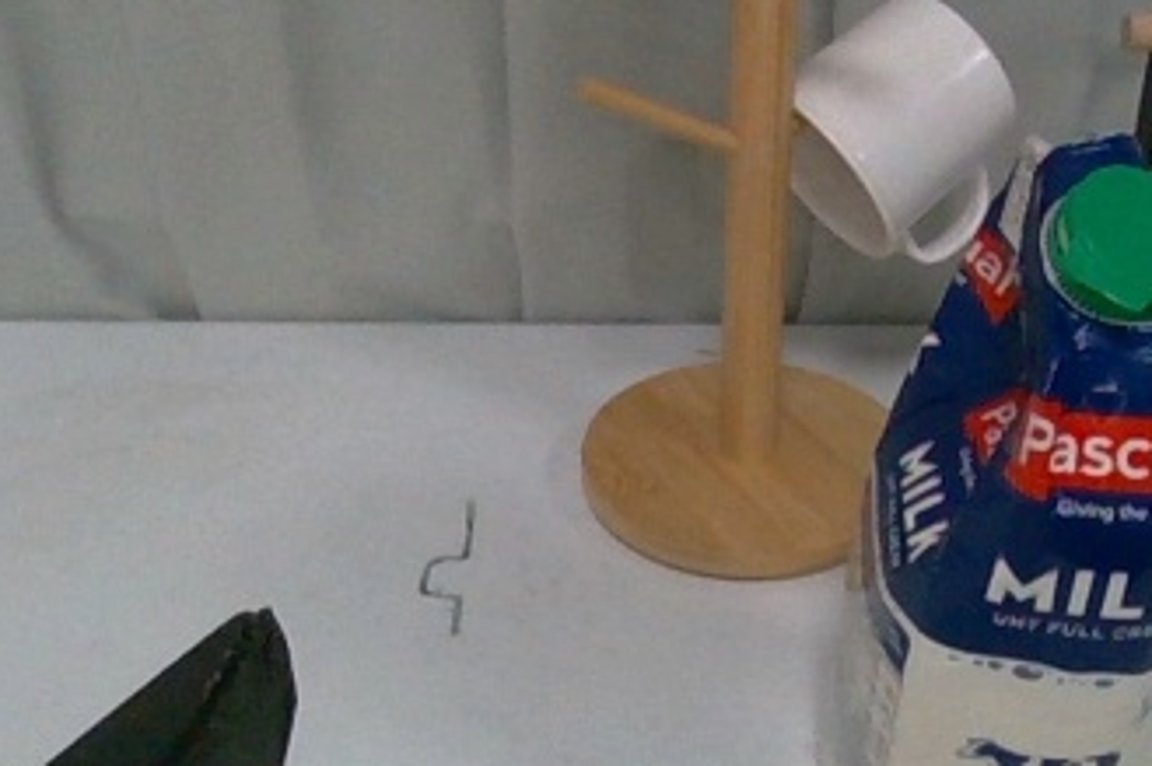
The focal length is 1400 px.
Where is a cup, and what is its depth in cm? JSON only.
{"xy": [905, 103], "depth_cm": 46.3}
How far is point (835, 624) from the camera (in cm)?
47.1
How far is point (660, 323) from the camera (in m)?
0.637
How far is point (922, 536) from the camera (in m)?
0.323
